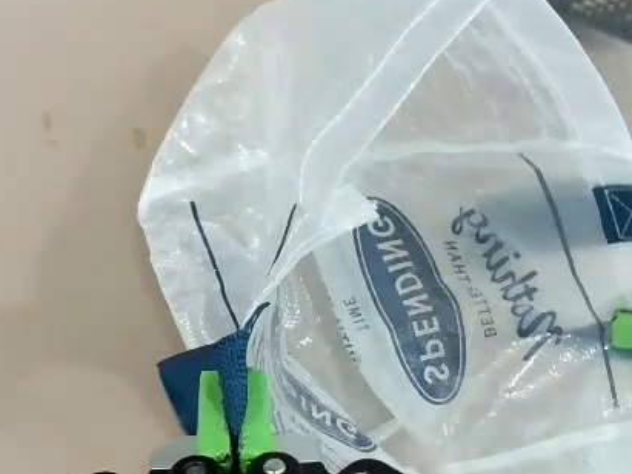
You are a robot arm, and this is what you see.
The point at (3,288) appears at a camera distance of 301 mm.
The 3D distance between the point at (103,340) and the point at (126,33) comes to 202 mm.
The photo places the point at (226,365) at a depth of 141 mm.
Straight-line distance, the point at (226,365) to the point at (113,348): 218 mm.
